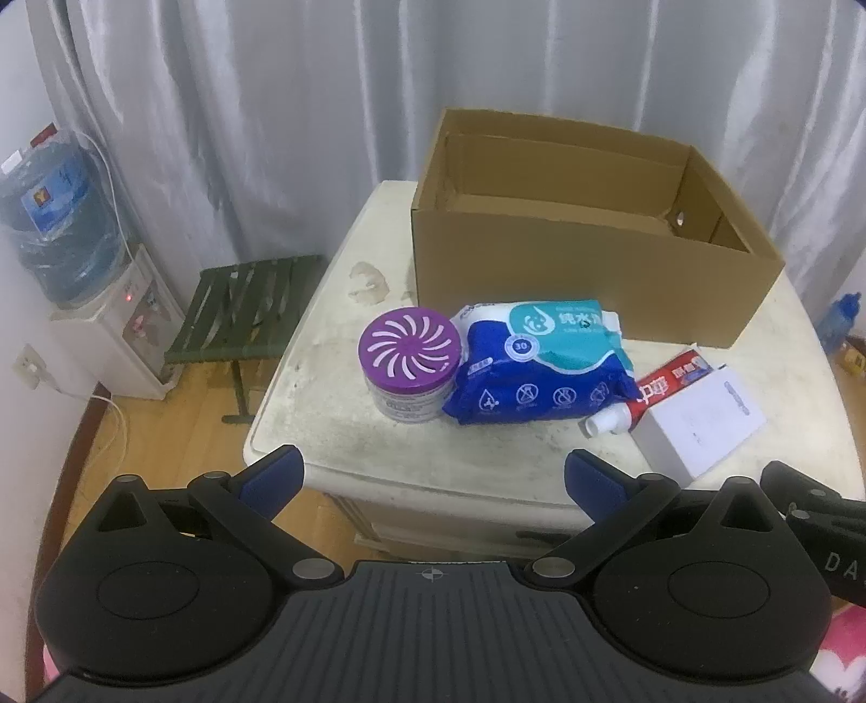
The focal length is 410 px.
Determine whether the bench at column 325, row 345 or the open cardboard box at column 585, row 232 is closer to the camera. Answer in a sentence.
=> Comparing the bench at column 325, row 345 with the open cardboard box at column 585, row 232, the nearer to the camera is the open cardboard box.
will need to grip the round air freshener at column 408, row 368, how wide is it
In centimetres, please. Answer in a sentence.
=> The round air freshener at column 408, row 368 has a width of 6 centimetres.
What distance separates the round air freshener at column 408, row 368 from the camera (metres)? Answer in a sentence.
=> The depth of the round air freshener at column 408, row 368 is 0.24 metres.
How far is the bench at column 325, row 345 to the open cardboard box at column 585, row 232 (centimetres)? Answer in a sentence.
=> The bench at column 325, row 345 and the open cardboard box at column 585, row 232 sit about 21 centimetres from each other.
